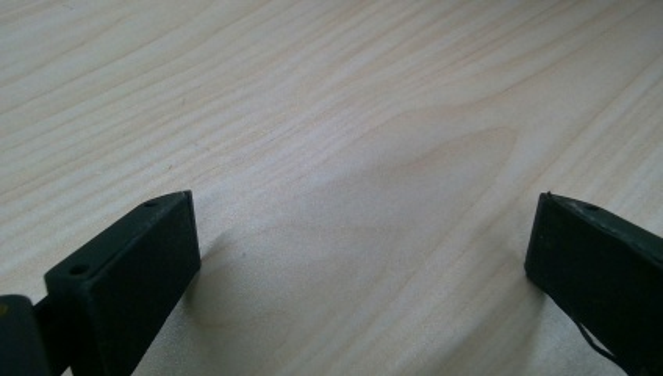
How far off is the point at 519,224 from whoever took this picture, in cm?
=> 10.4 centimetres
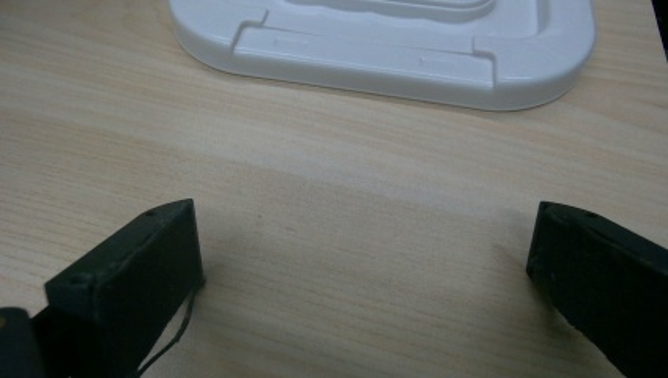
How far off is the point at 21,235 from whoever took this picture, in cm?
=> 10.2 centimetres
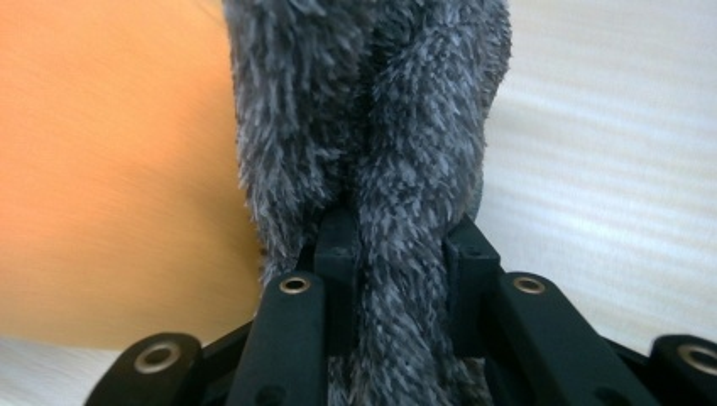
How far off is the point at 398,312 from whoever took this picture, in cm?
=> 7.4 centimetres
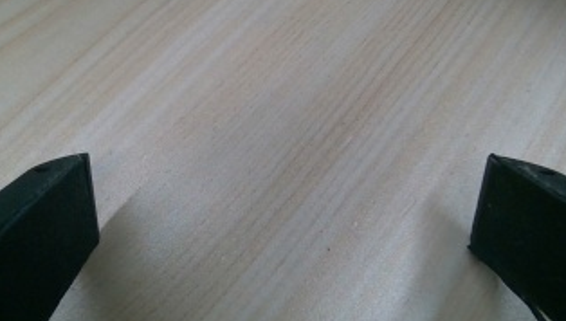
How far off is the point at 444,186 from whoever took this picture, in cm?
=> 10.9 centimetres
